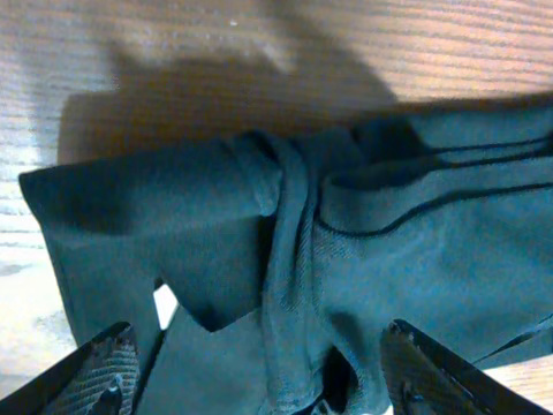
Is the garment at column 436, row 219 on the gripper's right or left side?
The garment at column 436, row 219 is positioned to the gripper's right.
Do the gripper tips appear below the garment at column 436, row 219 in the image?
Yes.
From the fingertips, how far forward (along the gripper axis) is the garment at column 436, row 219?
The axial distance from the jaws to the garment at column 436, row 219 is 5.8 cm.
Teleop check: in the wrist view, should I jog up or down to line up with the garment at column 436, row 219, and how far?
In the end effector frame, the vertical misalignment between the approach axis and the garment at column 436, row 219 is 0.4 cm up.
